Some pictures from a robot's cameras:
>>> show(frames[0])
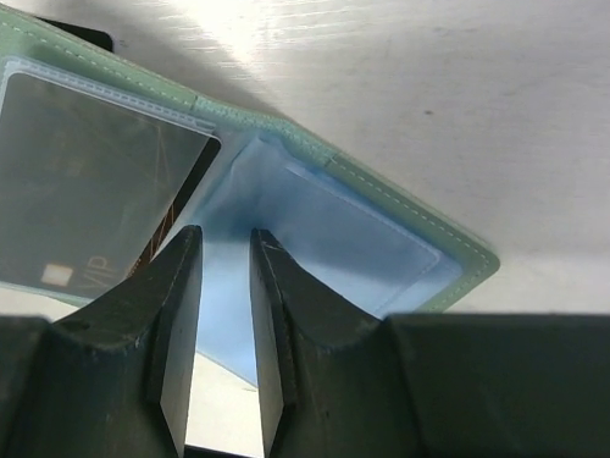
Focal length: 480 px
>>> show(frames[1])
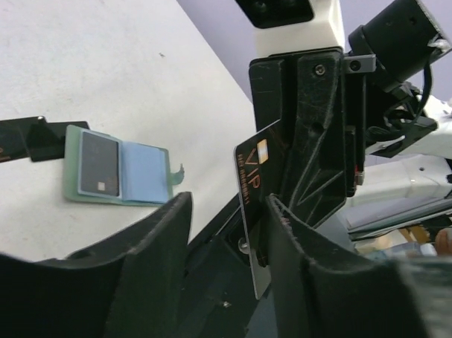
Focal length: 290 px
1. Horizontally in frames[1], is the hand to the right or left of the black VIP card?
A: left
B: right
B
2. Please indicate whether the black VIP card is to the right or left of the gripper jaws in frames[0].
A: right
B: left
B
